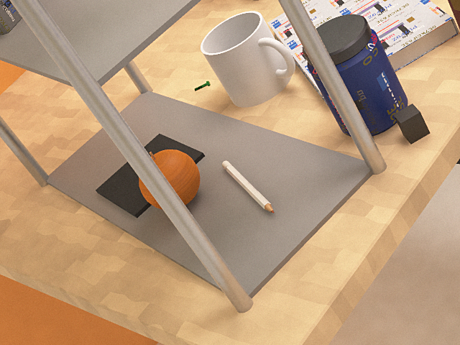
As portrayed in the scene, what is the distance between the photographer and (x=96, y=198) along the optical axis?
42.63 inches

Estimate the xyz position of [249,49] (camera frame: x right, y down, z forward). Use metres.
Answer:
(0.023, -0.143, 1.033)

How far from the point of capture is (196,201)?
3.184 ft

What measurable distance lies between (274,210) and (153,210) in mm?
171

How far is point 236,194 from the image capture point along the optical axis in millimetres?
943

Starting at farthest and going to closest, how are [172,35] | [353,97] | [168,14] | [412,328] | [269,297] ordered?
1. [412,328]
2. [172,35]
3. [353,97]
4. [269,297]
5. [168,14]

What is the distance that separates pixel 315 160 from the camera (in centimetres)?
91.9

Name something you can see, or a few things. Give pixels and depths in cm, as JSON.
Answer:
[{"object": "mug", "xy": [249, 60], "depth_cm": 103.9}, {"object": "block", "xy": [412, 123], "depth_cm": 86.0}]

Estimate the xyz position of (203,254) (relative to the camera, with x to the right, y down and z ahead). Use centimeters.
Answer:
(-2.3, 7.0, 76.5)

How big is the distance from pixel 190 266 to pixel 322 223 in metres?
0.14

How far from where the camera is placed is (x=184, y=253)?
0.91 m

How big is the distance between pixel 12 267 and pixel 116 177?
0.16 meters

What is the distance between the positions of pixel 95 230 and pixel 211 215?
174 millimetres

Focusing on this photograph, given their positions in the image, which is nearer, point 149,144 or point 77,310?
point 149,144

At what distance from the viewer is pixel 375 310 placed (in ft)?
5.22

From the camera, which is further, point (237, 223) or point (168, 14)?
point (237, 223)

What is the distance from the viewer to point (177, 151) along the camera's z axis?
0.96 m

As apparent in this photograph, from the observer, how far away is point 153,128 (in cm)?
114.8
